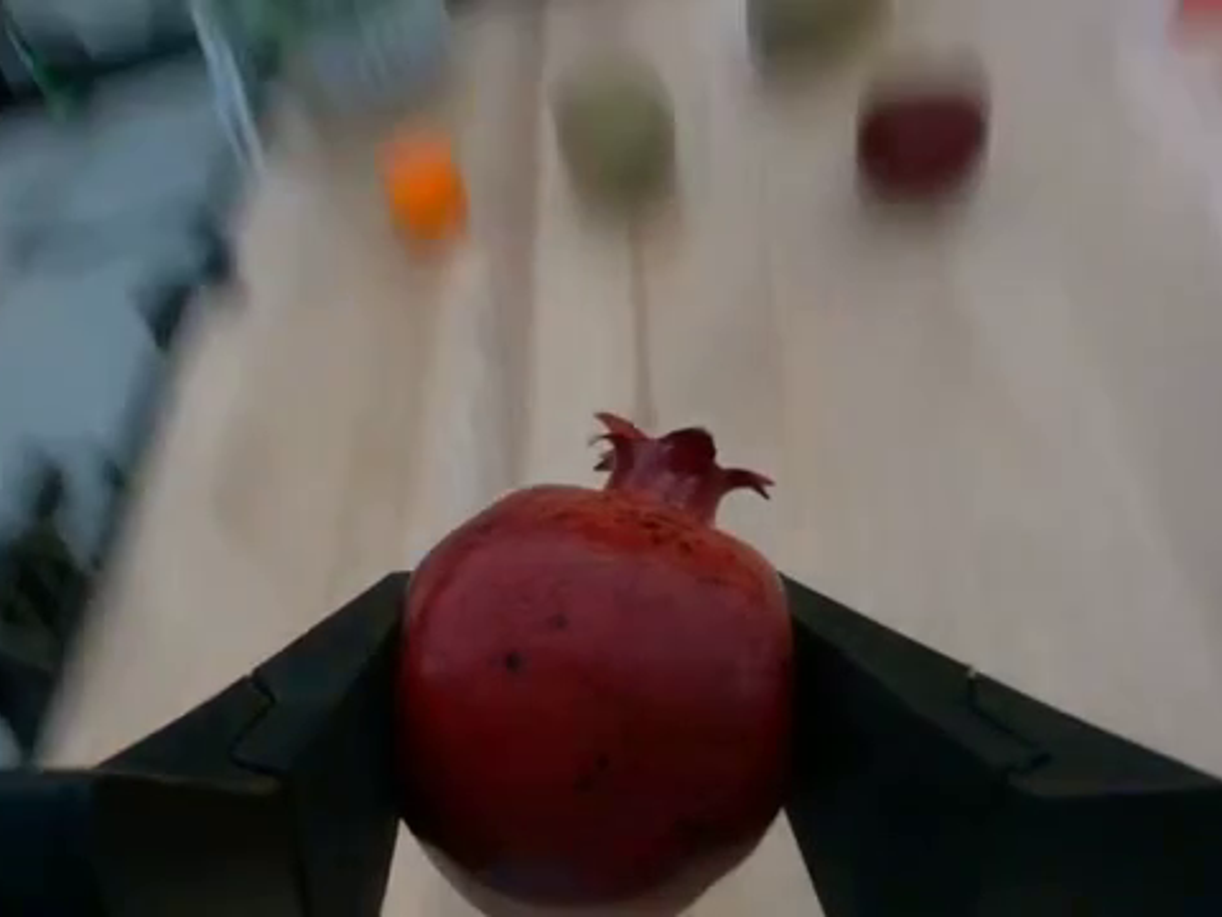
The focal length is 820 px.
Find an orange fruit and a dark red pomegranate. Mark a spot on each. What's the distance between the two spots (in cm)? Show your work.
Orange fruit: pixel (426, 192), depth ≈ 38.9 cm
Dark red pomegranate: pixel (596, 699), depth ≈ 7.6 cm
Difference across the image ≈ 15.5 cm
Depth difference = 38.9 − 7.6 = 31.3 cm
Distance = √(difference across the image² + depth difference²) = √(15.5² + 31.3²) = 34.9 cm
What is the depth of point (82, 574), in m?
0.334
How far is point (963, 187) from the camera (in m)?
0.313
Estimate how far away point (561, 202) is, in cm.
38.5
